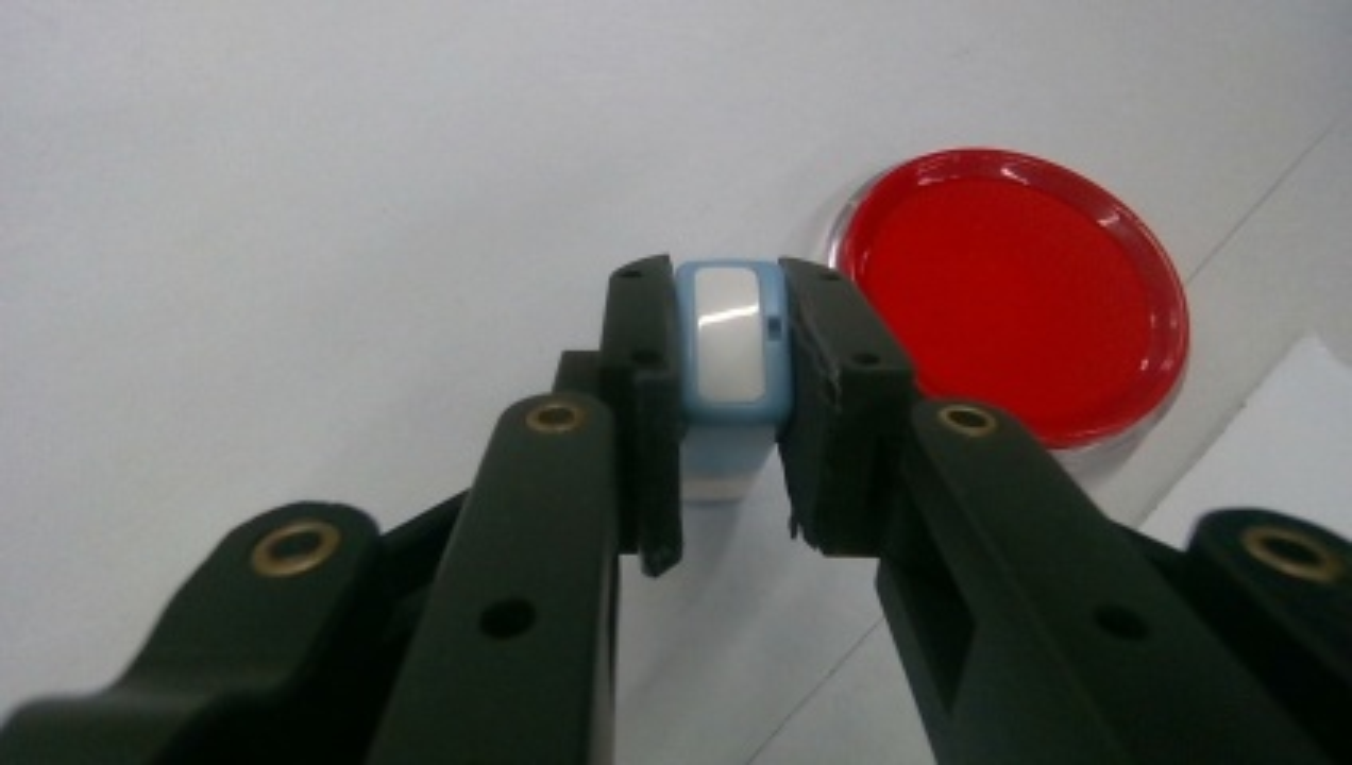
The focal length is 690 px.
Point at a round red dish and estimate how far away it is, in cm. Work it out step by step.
Location: (1012, 269)
Edges: (852, 220), (1183, 361)
Span in the image = √((1183 − 852)² + (361 − 220)²) = 360 px
Actual span ≈ 7.5 cm
Depth = focal length × actual span / span in the image = 690 × 7.5 / 360 = 14.4 cm
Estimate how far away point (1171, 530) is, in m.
0.142
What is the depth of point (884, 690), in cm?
12.8
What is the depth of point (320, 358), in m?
0.152
